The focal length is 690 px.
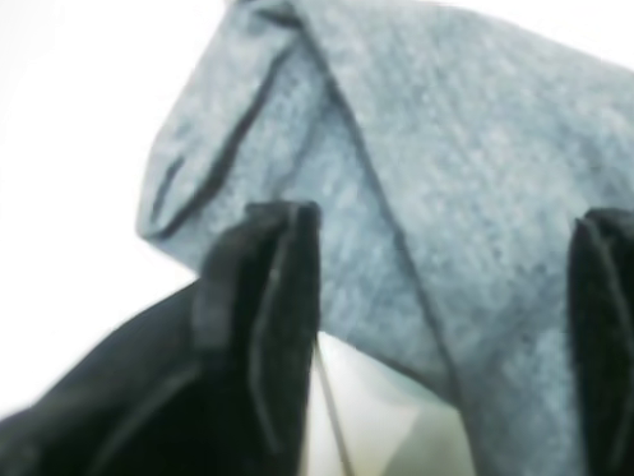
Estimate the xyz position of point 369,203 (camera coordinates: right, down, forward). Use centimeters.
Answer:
(0.9, -0.6, 11.9)

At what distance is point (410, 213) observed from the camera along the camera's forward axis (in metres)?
0.114

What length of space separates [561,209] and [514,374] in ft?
0.097

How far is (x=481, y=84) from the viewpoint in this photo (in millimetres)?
121

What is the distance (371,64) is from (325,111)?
0.011m

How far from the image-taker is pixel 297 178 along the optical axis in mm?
121

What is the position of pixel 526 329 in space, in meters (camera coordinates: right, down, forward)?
(0.034, 0.015, 0.109)

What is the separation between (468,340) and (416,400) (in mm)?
14

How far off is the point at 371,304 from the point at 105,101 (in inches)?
2.21

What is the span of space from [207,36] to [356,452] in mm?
77

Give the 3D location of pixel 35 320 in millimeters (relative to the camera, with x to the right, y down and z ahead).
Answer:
(-43, 14, 119)

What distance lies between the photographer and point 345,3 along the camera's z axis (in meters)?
0.123

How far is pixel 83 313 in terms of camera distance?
0.120m

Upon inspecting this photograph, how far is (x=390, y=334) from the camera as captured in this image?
114 millimetres

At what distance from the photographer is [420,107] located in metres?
0.120

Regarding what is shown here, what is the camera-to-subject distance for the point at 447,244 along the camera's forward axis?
0.369 ft

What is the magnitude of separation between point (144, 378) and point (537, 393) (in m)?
0.062

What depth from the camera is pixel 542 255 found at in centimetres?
11.2
